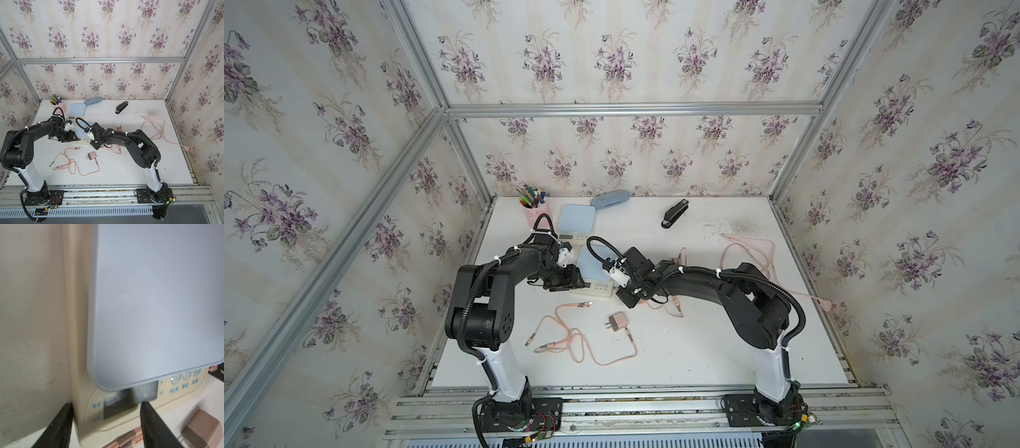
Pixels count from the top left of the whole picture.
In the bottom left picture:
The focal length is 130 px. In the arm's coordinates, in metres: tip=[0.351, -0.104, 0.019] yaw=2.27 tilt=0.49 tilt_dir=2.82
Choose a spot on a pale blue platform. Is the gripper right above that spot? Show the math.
Pale blue platform: pixel (156, 299)
Spot straight below the gripper: (108, 408)
Offset right in the image ≈ 0.017 m
Offset up in the image ≈ 0.072 m
Image right, in the arm's axes = (cos(yaw), sin(yaw)) = (cos(2.27), sin(2.27)) = (-0.644, 0.765)
Image up, in the arm's axes = (-sin(yaw), cos(yaw)) = (-0.765, -0.644)
Move = offset right × image right + offset up × image up = 0.017 × (-0.644, 0.765) + 0.072 × (-0.765, -0.644) = (-0.066, -0.033) m
New position = tip + move = (0.351, -0.104) + (-0.066, -0.033) = (0.285, -0.137) m
Length of the move = √((-0.066)² + (-0.033)²) = 0.074 m
Lined up (within 0.02 m)? 0.074 ≥ 0.02, so no
